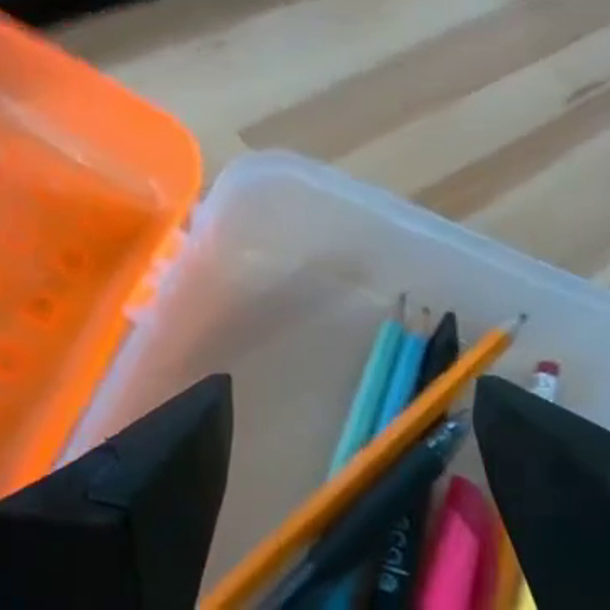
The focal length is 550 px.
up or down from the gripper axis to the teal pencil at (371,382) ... Down.
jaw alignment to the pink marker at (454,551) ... 27 millimeters right; 53 millimeters down.
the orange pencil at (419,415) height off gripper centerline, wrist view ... 24 millimeters down.
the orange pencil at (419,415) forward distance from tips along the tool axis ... 36 millimeters.
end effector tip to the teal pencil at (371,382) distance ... 54 millimeters.
